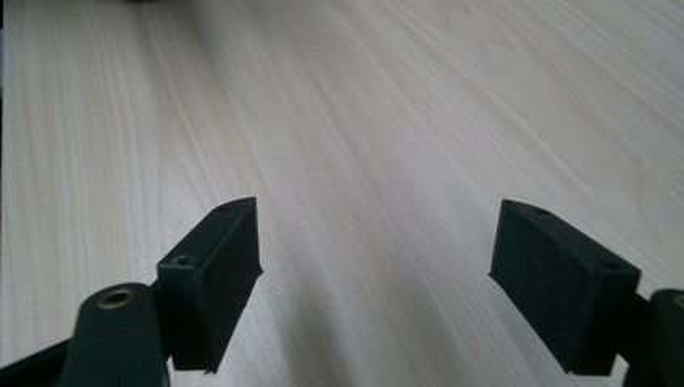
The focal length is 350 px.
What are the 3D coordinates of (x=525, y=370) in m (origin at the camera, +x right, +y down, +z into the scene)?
(0.060, 0.058, 0.114)

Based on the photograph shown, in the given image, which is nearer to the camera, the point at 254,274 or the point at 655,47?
the point at 254,274

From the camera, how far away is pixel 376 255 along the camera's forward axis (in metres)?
0.135

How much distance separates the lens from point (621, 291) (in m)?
0.064

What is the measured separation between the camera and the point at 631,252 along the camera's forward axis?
5.25 inches

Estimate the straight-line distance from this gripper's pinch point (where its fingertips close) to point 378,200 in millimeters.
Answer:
35

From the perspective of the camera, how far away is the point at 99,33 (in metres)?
0.207

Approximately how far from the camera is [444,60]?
0.189 meters

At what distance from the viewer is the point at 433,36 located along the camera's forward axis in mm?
200

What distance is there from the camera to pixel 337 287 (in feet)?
0.423

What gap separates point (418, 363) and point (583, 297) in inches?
2.52

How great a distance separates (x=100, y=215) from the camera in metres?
0.145

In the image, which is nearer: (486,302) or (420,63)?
(486,302)

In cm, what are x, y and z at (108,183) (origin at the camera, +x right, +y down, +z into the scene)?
(-10.3, -0.5, 15.3)

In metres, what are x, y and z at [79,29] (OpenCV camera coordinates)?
(-0.157, -0.098, 0.208)

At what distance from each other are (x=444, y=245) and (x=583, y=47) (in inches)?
5.87

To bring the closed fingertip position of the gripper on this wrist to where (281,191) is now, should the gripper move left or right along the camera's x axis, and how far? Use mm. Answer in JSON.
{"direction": "left", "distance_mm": 35}

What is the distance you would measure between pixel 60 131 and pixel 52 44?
7.2 centimetres

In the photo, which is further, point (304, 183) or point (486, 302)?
point (304, 183)

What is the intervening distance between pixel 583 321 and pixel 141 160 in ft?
0.561

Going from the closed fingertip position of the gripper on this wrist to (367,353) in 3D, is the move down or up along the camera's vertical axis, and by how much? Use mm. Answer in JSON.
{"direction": "down", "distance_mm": 47}

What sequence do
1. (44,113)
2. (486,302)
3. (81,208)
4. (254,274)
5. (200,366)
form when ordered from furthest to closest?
(44,113)
(81,208)
(486,302)
(254,274)
(200,366)

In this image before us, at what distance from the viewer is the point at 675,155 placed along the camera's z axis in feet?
0.509

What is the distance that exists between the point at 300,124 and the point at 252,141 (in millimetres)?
24

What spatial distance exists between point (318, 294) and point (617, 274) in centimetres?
9.0

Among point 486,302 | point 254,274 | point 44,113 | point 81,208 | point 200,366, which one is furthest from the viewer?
point 44,113

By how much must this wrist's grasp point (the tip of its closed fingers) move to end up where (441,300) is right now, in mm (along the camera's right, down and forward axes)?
(27, 32, 14)
